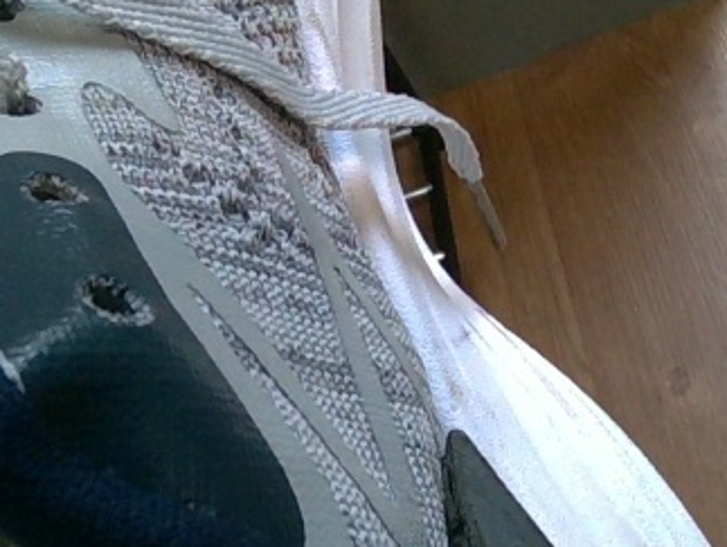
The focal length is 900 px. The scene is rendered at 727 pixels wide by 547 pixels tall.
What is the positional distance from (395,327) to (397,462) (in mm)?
19

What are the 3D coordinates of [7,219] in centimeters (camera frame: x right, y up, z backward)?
(-2.8, 0.4, -6.9)

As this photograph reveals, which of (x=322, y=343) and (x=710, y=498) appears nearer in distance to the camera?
(x=322, y=343)

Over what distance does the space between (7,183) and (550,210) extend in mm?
595

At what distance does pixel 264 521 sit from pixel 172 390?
0.039 feet

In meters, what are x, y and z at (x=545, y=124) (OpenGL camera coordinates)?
(0.138, 0.113, -0.681)

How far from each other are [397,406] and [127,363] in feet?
0.102

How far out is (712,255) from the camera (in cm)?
58.2

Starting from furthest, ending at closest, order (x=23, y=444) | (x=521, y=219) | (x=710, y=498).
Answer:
(x=521, y=219)
(x=710, y=498)
(x=23, y=444)

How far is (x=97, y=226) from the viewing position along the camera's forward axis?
7.3cm

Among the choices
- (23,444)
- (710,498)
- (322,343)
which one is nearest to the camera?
(23,444)

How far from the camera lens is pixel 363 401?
0.083 m

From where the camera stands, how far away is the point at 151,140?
0.280ft

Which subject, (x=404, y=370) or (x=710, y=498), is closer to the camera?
(x=404, y=370)

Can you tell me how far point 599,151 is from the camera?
64.9 cm

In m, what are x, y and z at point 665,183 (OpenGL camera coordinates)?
(0.207, 0.062, -0.617)

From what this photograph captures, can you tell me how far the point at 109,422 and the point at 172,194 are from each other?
0.027 meters

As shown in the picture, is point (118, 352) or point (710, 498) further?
point (710, 498)

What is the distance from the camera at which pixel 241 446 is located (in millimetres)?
68

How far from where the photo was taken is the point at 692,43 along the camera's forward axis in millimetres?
659

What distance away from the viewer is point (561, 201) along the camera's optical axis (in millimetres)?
643

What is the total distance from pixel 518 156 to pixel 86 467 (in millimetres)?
640

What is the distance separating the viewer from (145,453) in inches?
2.46
